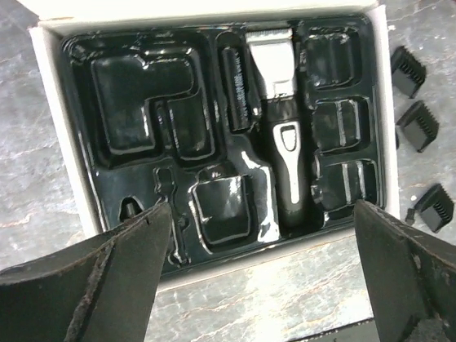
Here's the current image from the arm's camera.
how far do the fingers have to go forward to get to the white cardboard box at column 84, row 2 Still 5.5 in.
how far left-right is the white cardboard box relative to the hand Around 4.7 in left.
For alignment with the black moulded tray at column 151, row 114, what lateral step should the arm take? Probably 3.6 in left.
